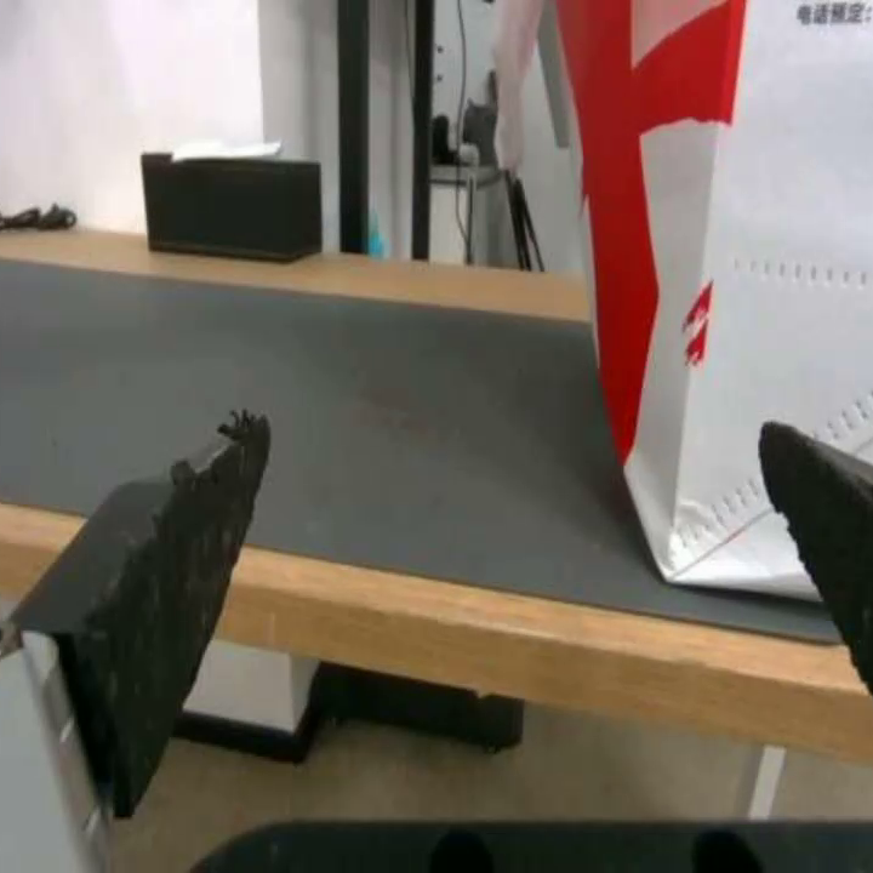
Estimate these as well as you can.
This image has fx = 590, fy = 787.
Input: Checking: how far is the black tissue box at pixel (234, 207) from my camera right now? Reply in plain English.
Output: The depth of the black tissue box at pixel (234, 207) is 751mm.
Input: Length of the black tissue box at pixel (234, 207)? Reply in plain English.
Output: The estimated length of the black tissue box at pixel (234, 207) is 223mm.
